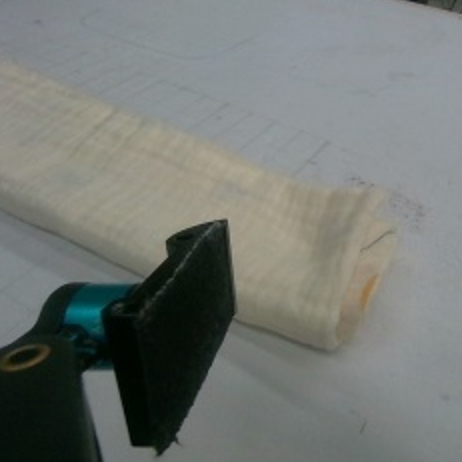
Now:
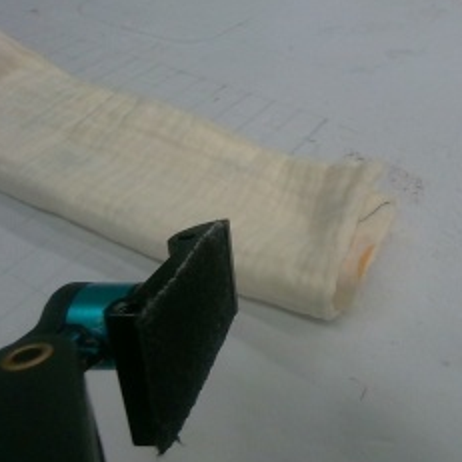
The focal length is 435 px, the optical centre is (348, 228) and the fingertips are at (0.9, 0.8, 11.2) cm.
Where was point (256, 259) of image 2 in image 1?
[259, 286]
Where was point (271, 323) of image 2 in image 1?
[272, 351]
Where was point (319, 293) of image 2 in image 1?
[322, 322]
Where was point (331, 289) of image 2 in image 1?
[334, 318]
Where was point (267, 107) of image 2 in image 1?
[269, 127]
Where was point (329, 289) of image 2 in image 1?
[332, 318]
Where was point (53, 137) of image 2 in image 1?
[54, 155]
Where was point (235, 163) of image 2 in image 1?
[236, 185]
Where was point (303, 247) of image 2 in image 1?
[306, 275]
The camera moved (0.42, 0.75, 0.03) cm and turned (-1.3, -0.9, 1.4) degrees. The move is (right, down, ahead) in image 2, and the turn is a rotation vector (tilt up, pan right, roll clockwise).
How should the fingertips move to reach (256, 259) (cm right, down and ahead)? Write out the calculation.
Same point in image 1: (259, 286)
Lens distortion: small
Without the rotation = (259, 286) rotated by (1.3, 0.9, -1.4) degrees = (268, 278)
Parallax in y = 278 - 259 = 19 px
Pixels from centre = 278 - 228 = 50 px
Depth = (focal length · move down - pixels from centre · move ahead) / parallax = (435 · 0.75 - 50 · 0.03) / 19 = (326.25 - 1.5) / 19 = 324.75 / 19 = 17.1 cm
Right of the camera = (x - centre x) · depth / focal length = (256 - 348) · 17.1 / 435 = -3.6 cm
Down from the camera = (y - centre y) · depth / focal length = (259 - 228) · 17.1 / 435 = 1.2 cm
From the fingertips = (right, down, depth) - fingertips = (-3.6, 1.2, 17.1) - (0.9, 0.8, 11.2) = (-4.5, 0.4, 5.9) cm
Would closing now pinch that exact spot? no
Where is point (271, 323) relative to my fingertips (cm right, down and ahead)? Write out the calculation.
Same point in image 1: (272, 351)
Lens distortion: small
Without the rotation = (272, 351) rotated by (1.3, 0.9, -1.4) degrees = (282, 342)
Parallax in y = 342 - 323 = 19 px
Pixels from centre = 342 - 228 = 114 px
Depth = (focal length · move down - pixels from centre · move ahead) / parallax = (435 · 0.75 - 114 · 0.03) / 19 = (326.25 - 3.42) / 19 = 322.83 / 19 = 17.0 cm
Right of the camera = (x - centre x) · depth / focal length = (271 - 348) · 17.0 / 435 = -3.0 cm
Down from the camera = (y - centre y) · depth / focal length = (323 - 228) · 17.0 / 435 = 3.7 cm
From the fingertips = (right, down, depth) - fingertips = (-3.0, 3.7, 17.0) - (0.9, 0.8, 11.2) = (-3.9, 2.9, 5.8) cm
Would closing now pinch that exact spot? no
